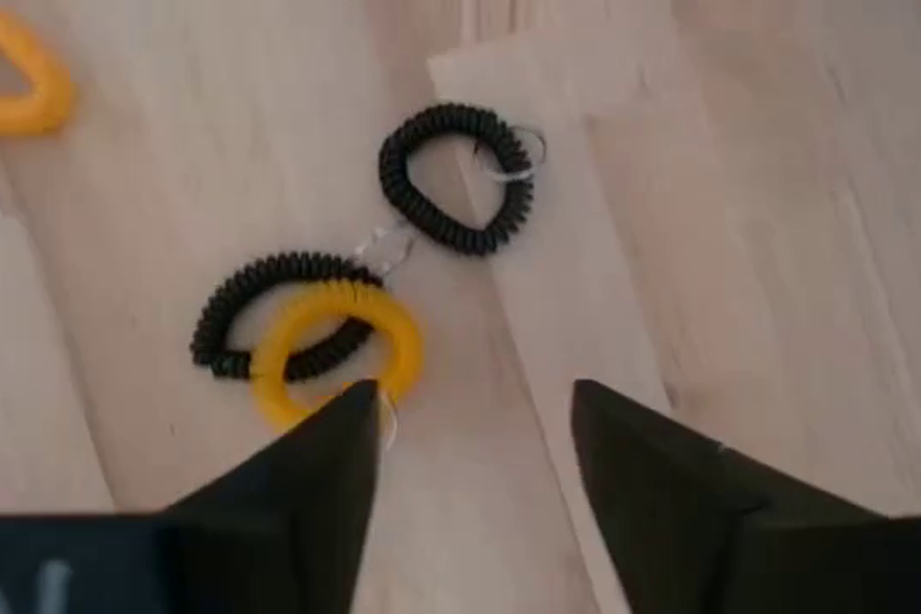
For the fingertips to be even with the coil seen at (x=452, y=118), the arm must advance 4 inches.
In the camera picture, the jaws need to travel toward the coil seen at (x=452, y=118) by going up.
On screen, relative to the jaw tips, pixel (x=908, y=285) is higher.
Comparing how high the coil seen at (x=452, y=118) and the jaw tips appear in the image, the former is higher.
